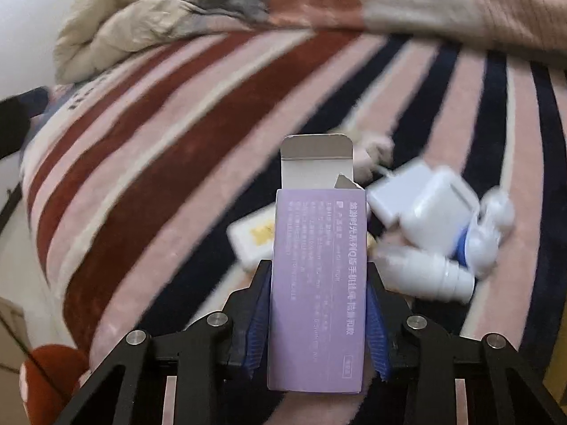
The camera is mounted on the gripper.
> What's the minimum gripper opening that fits around the purple box? Roughly is fine.
About 0.04 m.
> Find the depth of the purple box. Roughly is fine.
About 0.10 m from the camera.
